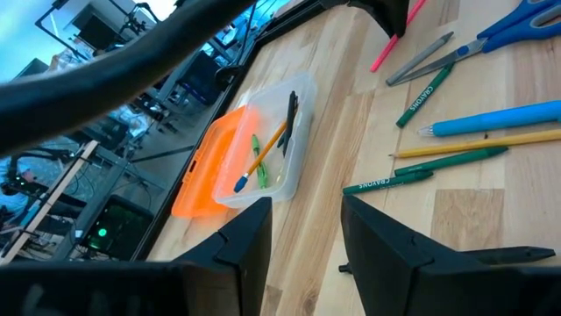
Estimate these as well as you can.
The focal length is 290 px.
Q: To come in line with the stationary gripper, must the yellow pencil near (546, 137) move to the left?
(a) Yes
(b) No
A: (a)
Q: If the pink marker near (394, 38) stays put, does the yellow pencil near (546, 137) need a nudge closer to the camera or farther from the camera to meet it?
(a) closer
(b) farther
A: (b)
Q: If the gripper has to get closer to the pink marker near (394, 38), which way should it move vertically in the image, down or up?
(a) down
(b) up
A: (b)
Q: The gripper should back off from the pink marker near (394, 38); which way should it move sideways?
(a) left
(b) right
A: (a)
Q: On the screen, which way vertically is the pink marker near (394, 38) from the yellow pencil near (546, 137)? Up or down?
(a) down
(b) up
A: (b)
